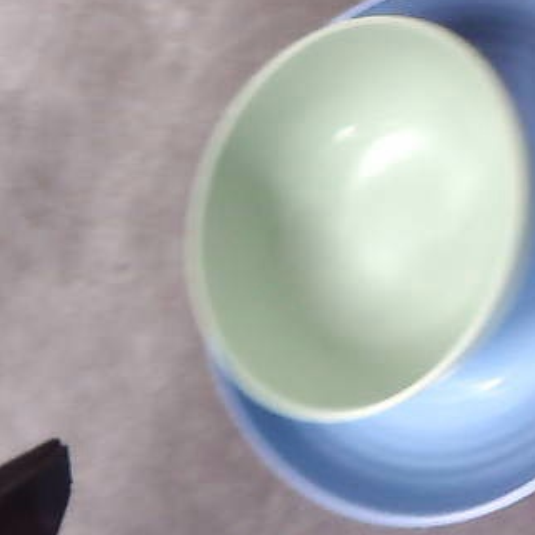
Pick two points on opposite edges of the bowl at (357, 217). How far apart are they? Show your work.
Physical size: about 14.1 cm
Edges: (241, 389), (471, 45)
Size in the image = sqrt((471 - 241)^2 + (389 - 45)^2) = 414 px
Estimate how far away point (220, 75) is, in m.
0.378
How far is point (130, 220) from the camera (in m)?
0.404
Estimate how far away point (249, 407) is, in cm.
31.2
